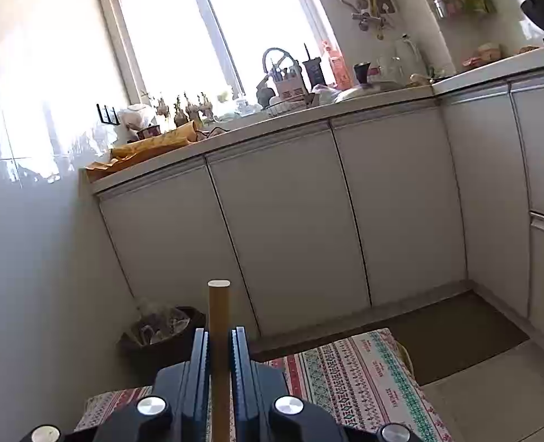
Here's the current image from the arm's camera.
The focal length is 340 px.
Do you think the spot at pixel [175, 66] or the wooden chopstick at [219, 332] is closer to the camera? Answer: wooden chopstick at [219, 332]
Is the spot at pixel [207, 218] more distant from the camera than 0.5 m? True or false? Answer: True.
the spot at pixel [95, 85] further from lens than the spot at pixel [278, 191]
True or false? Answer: True.
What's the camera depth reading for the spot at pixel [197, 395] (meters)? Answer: 0.079
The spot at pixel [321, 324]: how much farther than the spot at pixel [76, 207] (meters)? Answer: 0.236
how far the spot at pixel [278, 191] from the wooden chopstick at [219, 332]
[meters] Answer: 0.964
